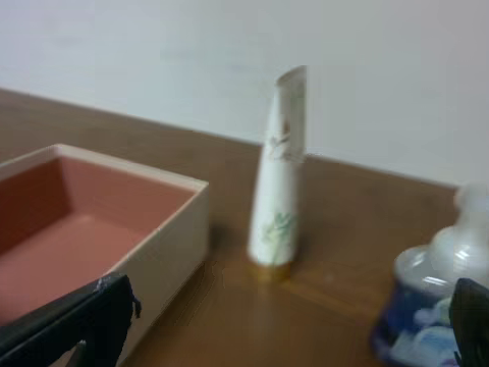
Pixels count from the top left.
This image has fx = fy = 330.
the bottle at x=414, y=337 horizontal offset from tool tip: Right: 3.8 in
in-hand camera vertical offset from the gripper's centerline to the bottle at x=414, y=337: Down: 5.6 in
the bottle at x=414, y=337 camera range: 10.0 in
